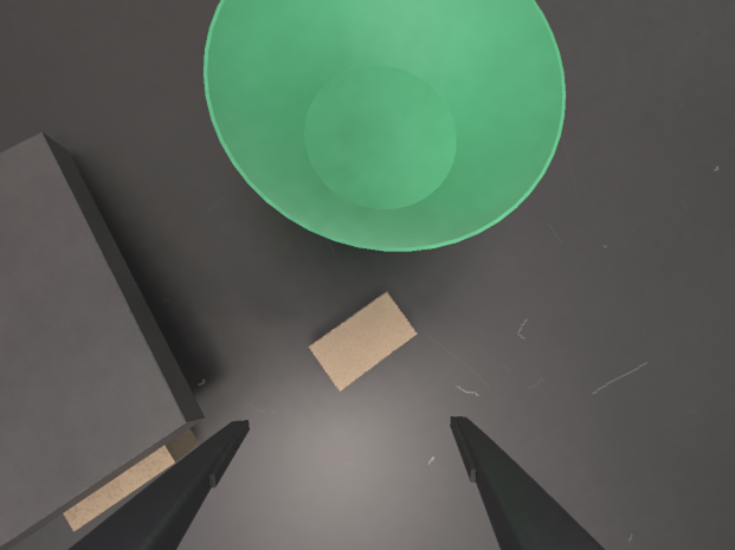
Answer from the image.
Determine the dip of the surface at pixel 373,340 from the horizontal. 0 degrees.
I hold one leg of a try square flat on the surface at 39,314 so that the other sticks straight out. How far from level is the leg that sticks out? 80 degrees.
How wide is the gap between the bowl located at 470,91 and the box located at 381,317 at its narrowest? 3 cm.
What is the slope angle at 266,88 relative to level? 54 degrees.
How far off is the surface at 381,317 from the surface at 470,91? 16 cm.
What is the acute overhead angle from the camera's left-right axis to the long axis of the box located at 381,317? 35 degrees.
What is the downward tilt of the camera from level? 81 degrees.
